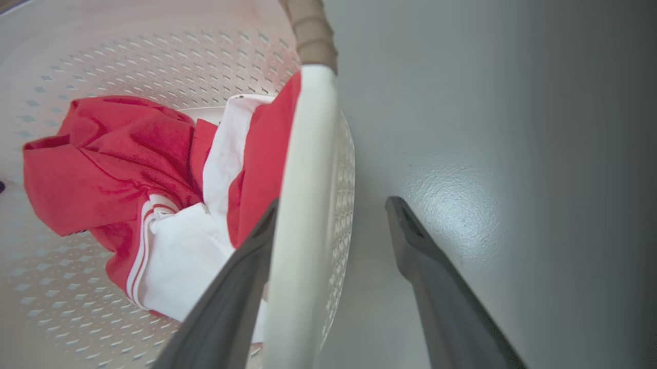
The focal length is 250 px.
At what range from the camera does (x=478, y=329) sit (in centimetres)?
5.7

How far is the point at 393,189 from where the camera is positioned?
194 mm

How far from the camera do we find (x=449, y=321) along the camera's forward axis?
0.061 metres

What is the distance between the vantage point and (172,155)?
7.69 inches

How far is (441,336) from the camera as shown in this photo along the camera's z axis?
0.198 feet
